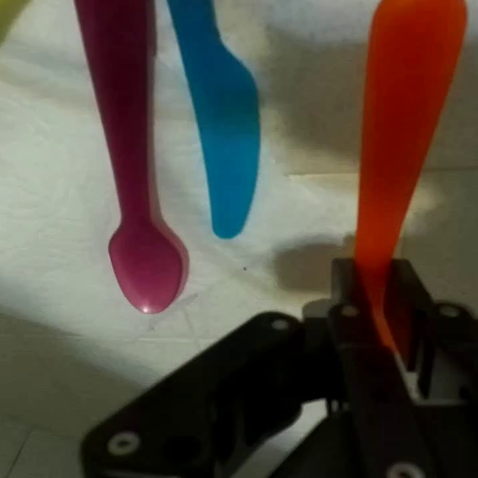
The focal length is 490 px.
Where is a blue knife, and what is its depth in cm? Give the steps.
Location: (235, 146)
Edges: (195, 120), (259, 107)
Apparent span = sqrt((259 - 195)**2 + (120 - 107)**2) = 65 px
Actual span ~ 2.4 cm
Distance = focal length * actual span / apparent span = 490 * 2.4 / 65 = 18.1 cm
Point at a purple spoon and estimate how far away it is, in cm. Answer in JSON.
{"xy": [148, 266], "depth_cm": 21.5}
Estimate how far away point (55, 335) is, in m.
0.281
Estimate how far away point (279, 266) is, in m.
0.220
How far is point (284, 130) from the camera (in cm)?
17.2
